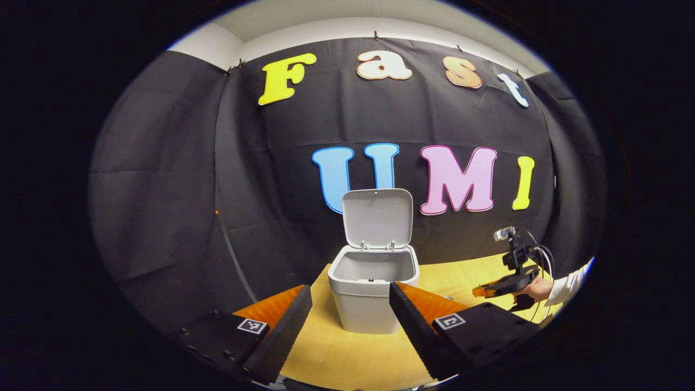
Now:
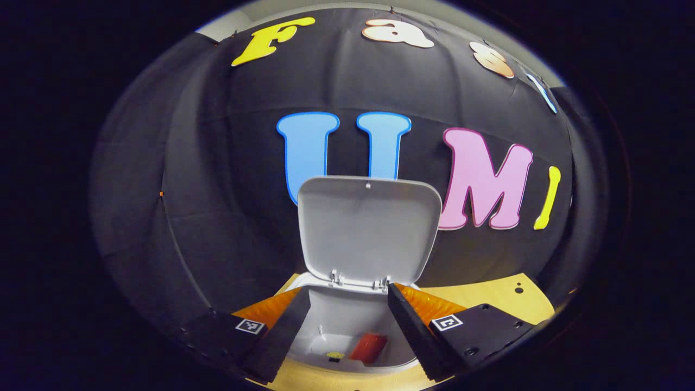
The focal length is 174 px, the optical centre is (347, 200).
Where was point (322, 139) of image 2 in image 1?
[344, 165]
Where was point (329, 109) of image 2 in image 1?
[345, 144]
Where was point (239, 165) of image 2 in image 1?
[284, 186]
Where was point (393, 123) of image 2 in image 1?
[387, 149]
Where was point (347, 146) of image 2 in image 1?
[360, 168]
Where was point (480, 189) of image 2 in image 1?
[453, 184]
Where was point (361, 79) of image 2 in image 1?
[362, 120]
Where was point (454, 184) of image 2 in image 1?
[432, 183]
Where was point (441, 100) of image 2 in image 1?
[417, 127]
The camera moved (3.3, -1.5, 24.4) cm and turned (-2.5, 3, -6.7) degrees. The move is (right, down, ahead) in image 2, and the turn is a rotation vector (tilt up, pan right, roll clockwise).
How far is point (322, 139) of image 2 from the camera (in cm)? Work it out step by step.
Same point in image 1: (344, 165)
Lens distortion: too large to triangulate
Depth ≈ 38.9 cm
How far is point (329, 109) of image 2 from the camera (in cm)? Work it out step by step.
Same point in image 1: (345, 144)
Lens distortion: too large to triangulate
Depth ≈ 37.0 cm
